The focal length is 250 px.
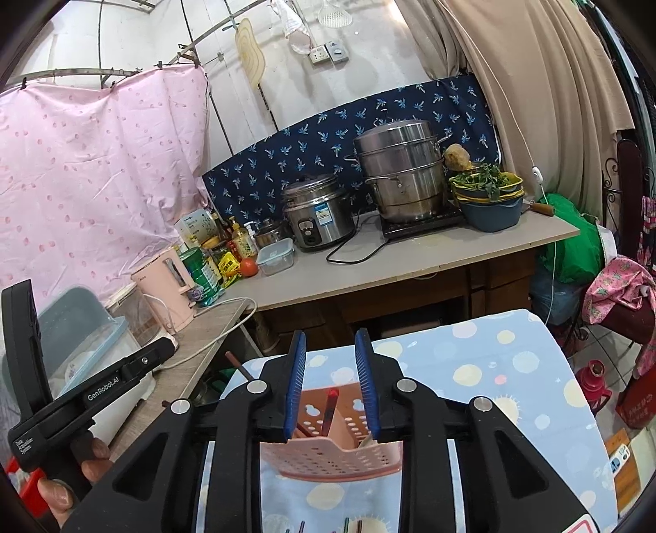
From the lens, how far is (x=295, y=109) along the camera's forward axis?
104.6 cm

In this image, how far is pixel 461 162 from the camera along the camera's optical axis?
0.75 m

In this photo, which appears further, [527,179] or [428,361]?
[527,179]

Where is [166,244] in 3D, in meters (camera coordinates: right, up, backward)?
(-0.696, 0.135, -0.921)

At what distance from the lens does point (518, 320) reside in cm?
38.0

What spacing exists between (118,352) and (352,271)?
64.7cm

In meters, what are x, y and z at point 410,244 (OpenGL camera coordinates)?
(0.248, 0.096, -0.753)

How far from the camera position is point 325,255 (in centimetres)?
90.8

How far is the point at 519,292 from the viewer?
28.40 inches

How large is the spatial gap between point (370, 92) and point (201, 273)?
1.09m

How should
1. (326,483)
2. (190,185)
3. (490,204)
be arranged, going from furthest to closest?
(190,185) → (490,204) → (326,483)

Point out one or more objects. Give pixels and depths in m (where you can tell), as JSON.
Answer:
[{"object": "red-tipped chopstick", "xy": [329, 410]}, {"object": "basket", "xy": [328, 455], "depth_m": 0.218}]

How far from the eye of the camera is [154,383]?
0.48 m

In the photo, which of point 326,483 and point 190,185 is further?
point 190,185

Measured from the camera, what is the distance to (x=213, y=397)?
2.102 feet

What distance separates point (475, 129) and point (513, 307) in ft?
2.37

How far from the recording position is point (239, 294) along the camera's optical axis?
34.45 inches

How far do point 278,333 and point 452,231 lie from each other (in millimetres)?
716
